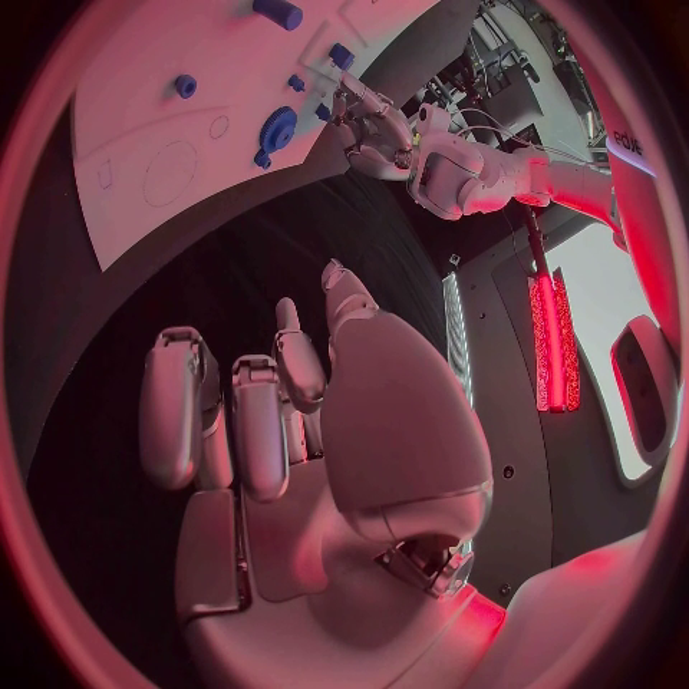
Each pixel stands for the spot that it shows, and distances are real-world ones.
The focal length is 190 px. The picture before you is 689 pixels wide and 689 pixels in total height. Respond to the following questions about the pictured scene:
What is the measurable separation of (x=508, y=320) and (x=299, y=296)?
6.325 feet

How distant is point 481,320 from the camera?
167.8 cm

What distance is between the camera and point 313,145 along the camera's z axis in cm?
34.0

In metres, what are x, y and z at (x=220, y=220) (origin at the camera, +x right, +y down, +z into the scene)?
(-0.213, -0.177, 0.283)

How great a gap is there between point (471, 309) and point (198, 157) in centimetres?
236.1

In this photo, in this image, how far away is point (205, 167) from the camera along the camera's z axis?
0.154 meters

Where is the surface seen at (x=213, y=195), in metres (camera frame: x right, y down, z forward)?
(-0.186, -0.175, 0.219)

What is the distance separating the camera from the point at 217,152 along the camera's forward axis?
0.152 metres

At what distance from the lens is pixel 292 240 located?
0.600 meters

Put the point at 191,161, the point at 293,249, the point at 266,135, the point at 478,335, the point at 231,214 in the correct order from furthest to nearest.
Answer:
the point at 478,335
the point at 293,249
the point at 231,214
the point at 266,135
the point at 191,161

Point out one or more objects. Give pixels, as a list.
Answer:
- board [172, 129]

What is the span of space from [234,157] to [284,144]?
0.076m

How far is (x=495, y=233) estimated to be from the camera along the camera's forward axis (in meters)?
1.898

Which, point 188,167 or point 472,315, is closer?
point 188,167

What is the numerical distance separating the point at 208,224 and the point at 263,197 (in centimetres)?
14.5

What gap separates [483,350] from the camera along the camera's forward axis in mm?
1523

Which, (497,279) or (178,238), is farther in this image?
(497,279)

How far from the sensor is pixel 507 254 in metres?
1.737
